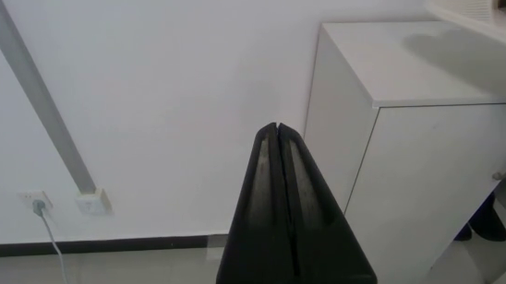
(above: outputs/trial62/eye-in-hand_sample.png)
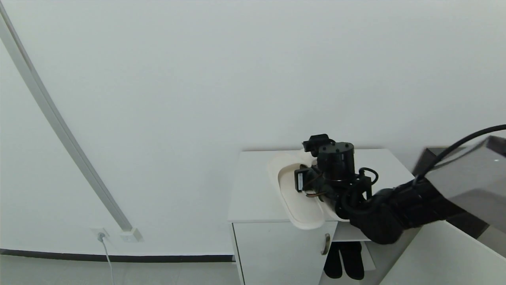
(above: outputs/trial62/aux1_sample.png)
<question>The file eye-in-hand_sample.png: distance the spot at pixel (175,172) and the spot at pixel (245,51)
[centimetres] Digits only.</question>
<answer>33.9</answer>
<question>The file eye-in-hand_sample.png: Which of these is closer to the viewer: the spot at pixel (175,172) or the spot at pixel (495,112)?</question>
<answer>spot at pixel (495,112)</answer>
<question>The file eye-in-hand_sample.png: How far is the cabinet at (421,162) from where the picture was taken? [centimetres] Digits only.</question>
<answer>38.2</answer>
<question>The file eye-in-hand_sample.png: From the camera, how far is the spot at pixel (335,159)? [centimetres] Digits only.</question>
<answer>46.3</answer>
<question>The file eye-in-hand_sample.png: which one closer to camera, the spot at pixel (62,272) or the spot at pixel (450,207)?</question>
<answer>spot at pixel (450,207)</answer>
